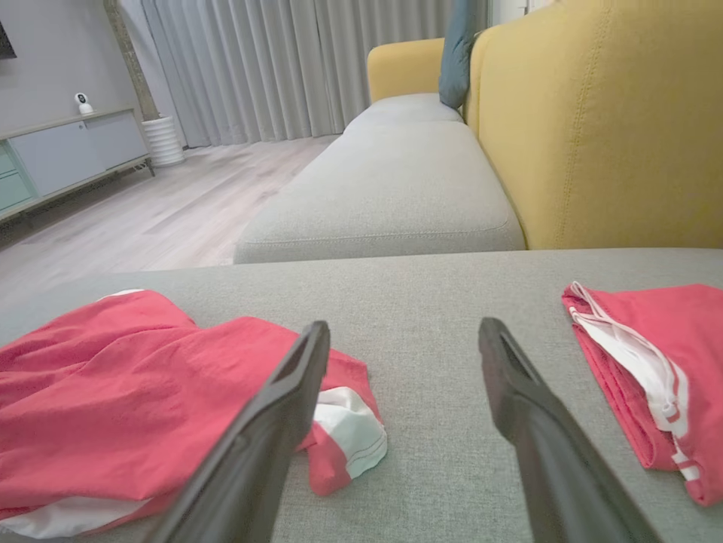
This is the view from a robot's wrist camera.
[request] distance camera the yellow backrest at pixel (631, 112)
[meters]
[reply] 0.461
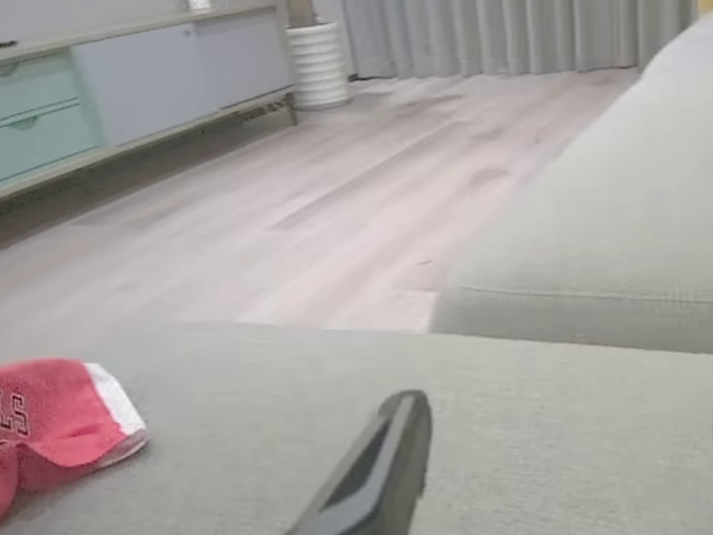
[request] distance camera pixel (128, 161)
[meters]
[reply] 3.240
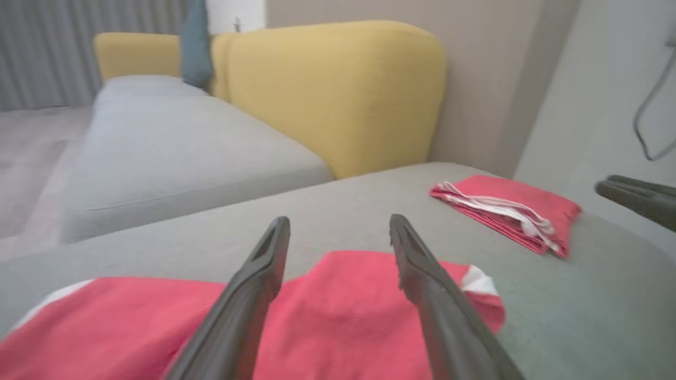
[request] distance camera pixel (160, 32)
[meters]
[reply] 2.758
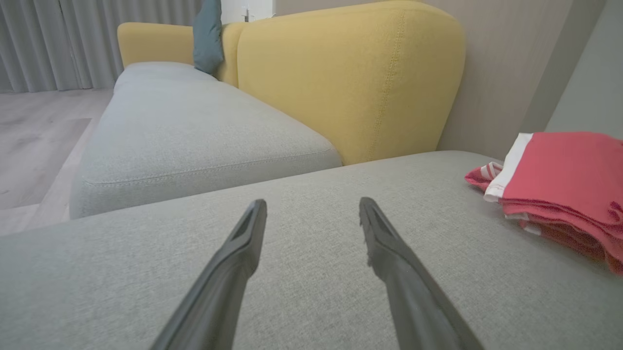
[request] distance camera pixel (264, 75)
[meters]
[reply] 1.051
